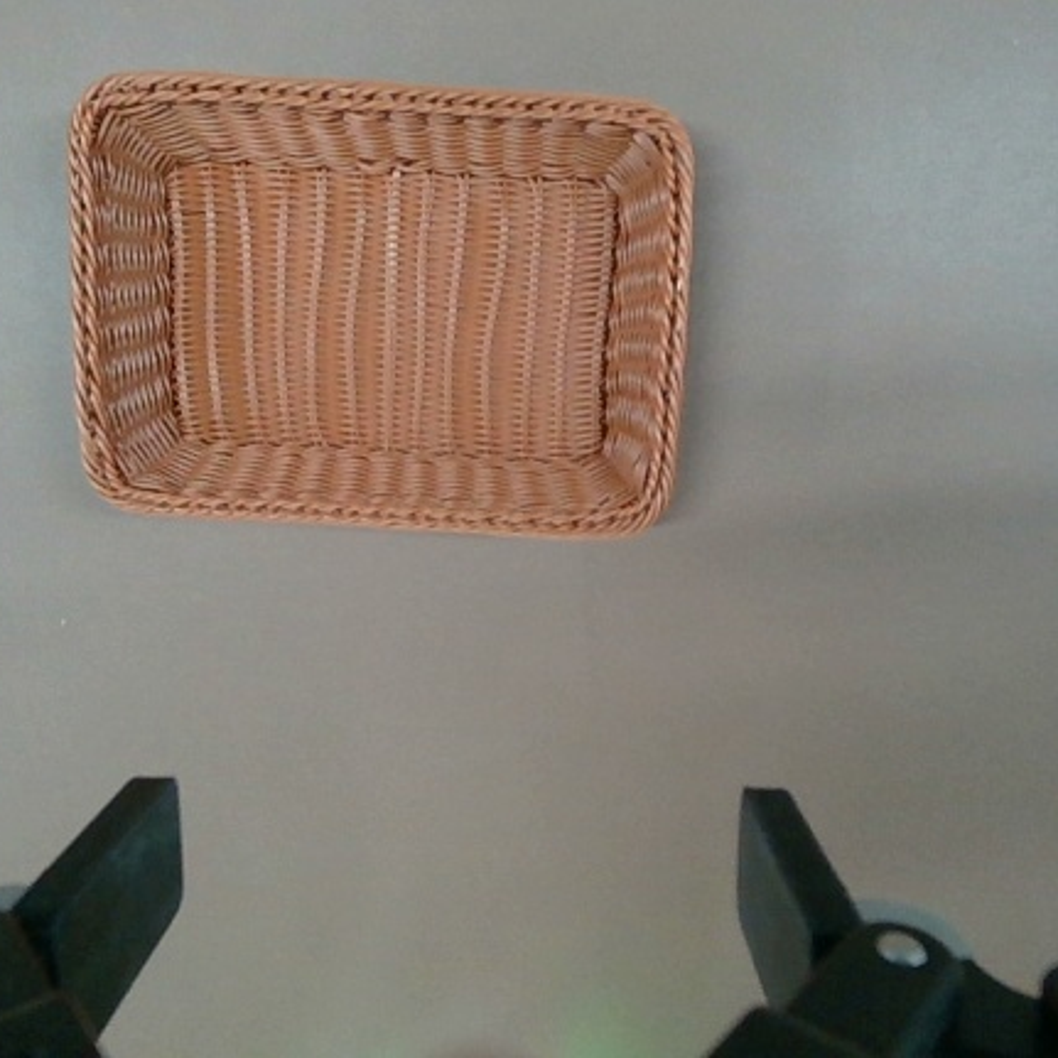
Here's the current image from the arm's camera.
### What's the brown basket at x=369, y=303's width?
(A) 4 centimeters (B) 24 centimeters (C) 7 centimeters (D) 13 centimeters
(B) 24 centimeters

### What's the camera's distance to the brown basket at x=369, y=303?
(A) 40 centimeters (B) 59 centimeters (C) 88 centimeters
(B) 59 centimeters

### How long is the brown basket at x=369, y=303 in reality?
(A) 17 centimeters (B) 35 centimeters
(B) 35 centimeters

